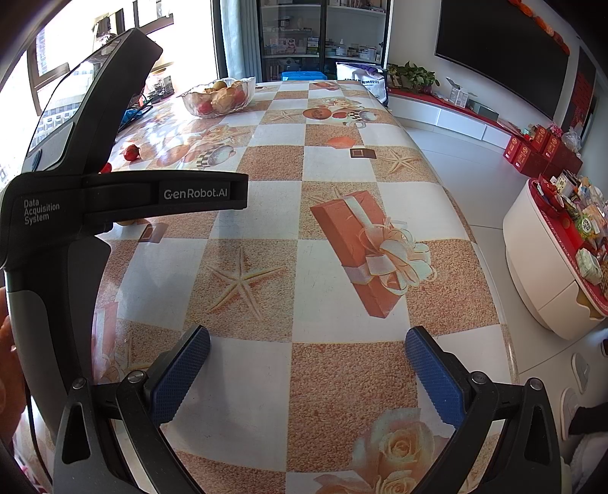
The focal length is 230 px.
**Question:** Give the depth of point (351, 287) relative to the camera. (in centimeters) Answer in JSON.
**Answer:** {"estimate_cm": 12.7}

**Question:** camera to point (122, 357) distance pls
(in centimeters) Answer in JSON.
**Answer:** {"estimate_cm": 9.8}

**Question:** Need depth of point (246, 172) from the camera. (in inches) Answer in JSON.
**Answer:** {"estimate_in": 7.7}

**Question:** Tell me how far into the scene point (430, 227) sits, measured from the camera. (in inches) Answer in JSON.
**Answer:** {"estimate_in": 5.9}

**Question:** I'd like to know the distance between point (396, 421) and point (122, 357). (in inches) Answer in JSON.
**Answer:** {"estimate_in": 6.0}

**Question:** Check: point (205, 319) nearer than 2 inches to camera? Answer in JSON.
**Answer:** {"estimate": false}

